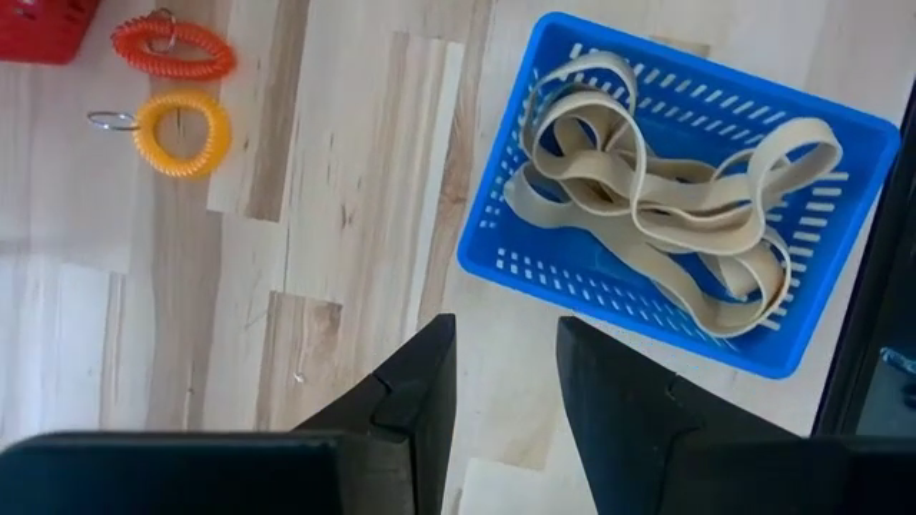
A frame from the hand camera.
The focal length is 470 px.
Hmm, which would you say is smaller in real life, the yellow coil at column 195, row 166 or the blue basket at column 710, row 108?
The yellow coil.
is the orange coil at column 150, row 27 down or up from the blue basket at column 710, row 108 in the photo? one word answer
Up.
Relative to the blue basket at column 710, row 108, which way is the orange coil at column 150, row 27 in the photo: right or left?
Left.
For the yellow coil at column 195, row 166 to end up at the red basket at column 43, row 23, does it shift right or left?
Left.
